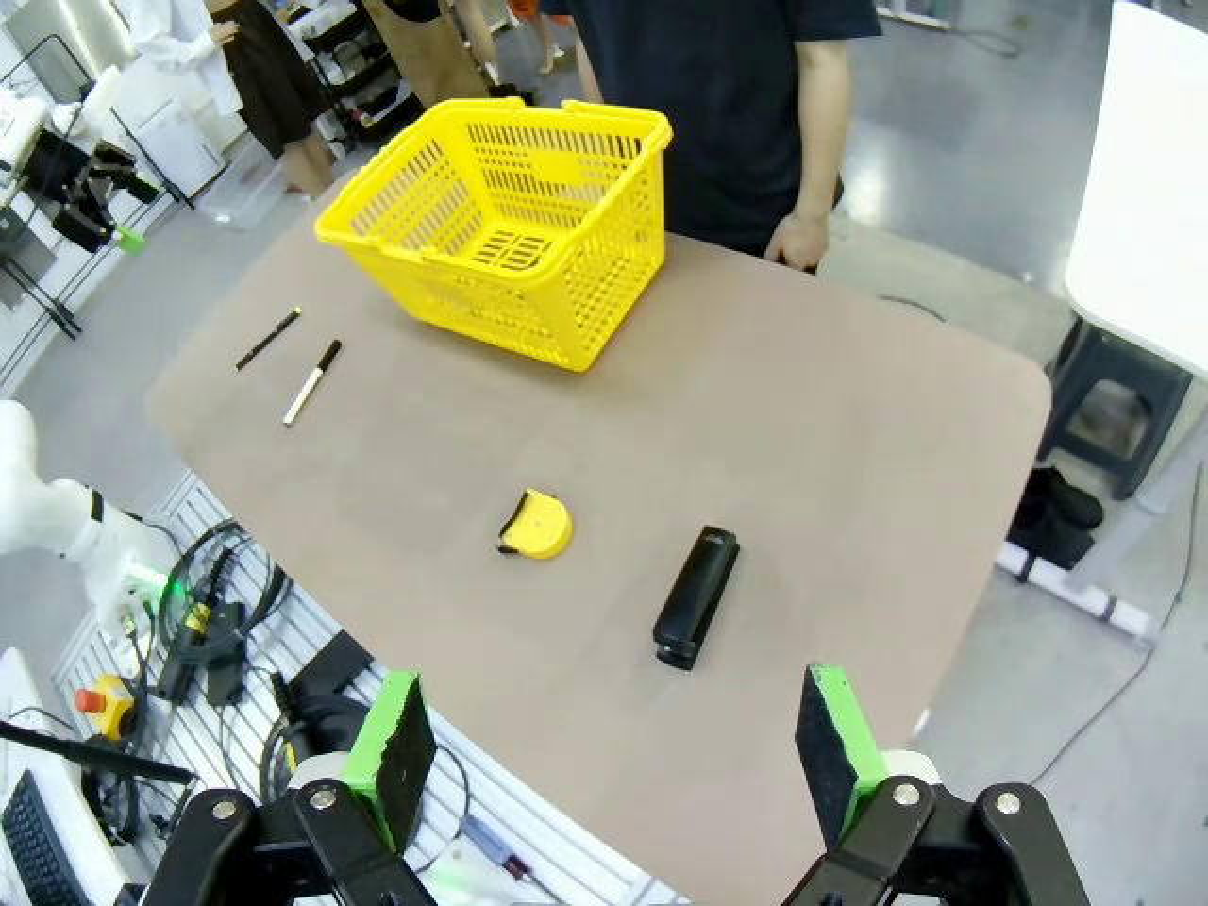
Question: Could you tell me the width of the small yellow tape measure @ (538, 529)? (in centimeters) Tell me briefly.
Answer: I'd say 5.9 cm.

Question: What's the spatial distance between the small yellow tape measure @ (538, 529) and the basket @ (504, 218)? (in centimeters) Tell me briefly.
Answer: approx 48.5 cm

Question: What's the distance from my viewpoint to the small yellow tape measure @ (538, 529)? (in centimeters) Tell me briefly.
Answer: Looks like 62.3 cm.

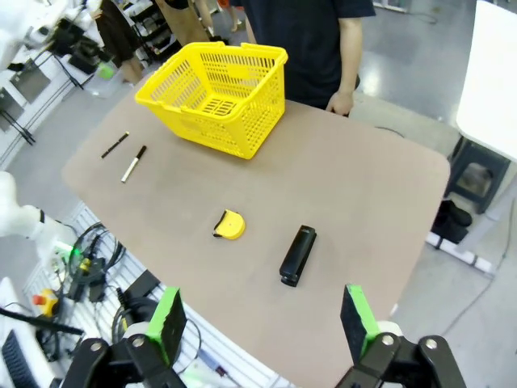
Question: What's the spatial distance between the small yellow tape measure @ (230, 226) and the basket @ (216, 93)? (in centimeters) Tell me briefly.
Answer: approx 48.6 cm

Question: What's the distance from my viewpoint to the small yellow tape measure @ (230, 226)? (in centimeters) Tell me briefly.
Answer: Looks like 62.4 cm.

